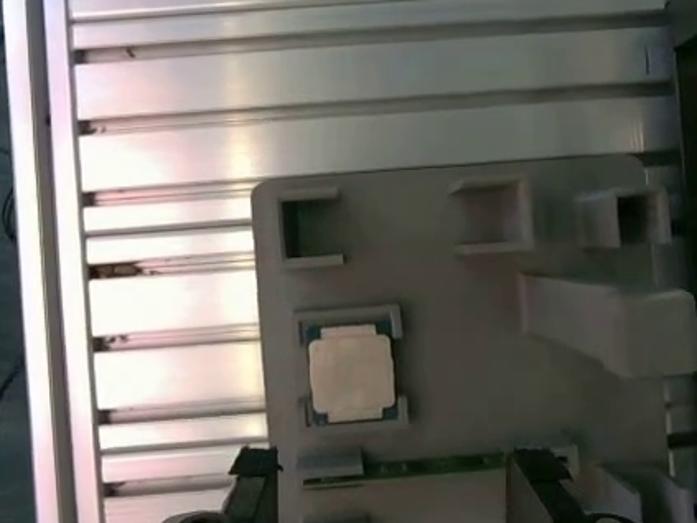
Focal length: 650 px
From where the picture was taken, the cpu at 353,373 is about 34.1 cm away.
Along the camera's viewing axis, point 623,42 is 35.9 cm out.
Point 266,215 lies at roughly 35.3 cm from the camera.
Along the camera's viewing axis, point 229,169 is 35.8 cm out.
